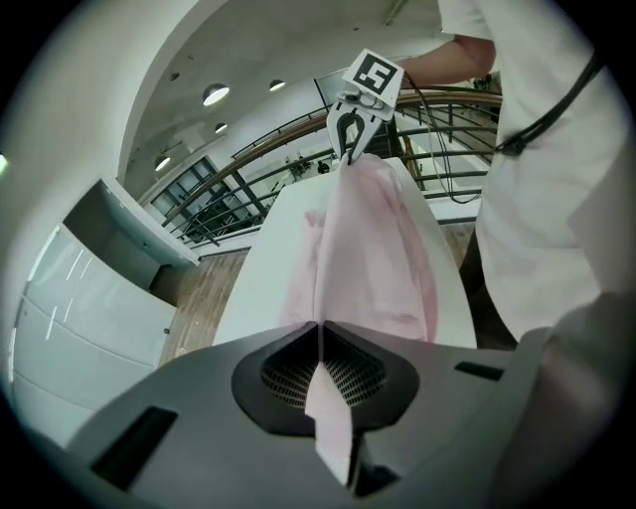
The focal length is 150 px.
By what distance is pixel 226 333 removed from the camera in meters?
0.39

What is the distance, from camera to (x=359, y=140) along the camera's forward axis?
0.22 m

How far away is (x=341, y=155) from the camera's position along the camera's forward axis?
9.82 inches

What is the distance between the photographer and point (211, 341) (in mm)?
1457

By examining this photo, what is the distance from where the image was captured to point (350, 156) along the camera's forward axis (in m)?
0.24
